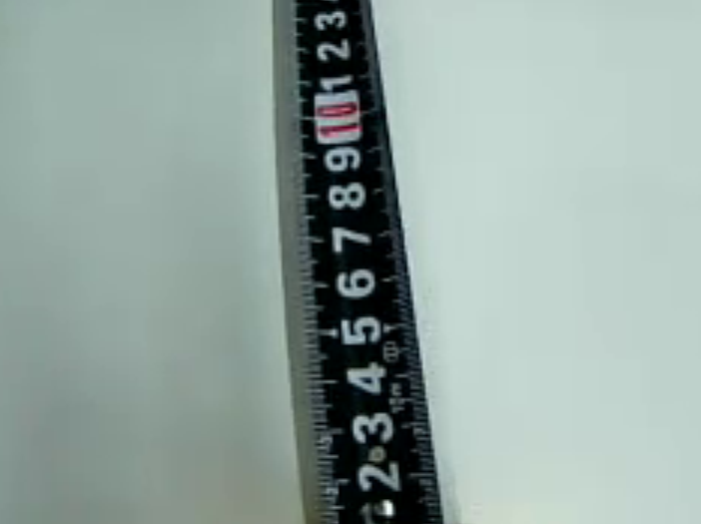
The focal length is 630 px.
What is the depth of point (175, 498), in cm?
12.4
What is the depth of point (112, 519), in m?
0.121
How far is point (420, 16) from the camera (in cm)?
17.1
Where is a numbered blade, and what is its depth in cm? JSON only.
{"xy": [357, 342], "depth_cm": 12.1}
